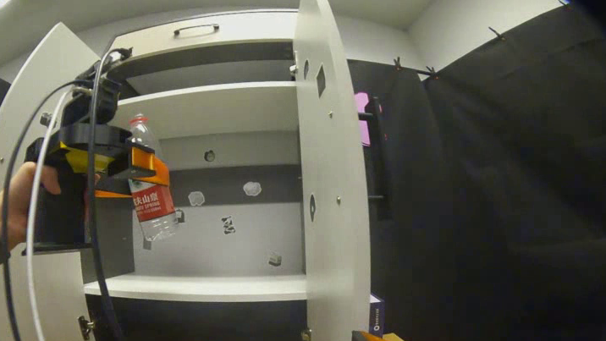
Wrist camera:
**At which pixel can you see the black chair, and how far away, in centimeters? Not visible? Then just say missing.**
missing

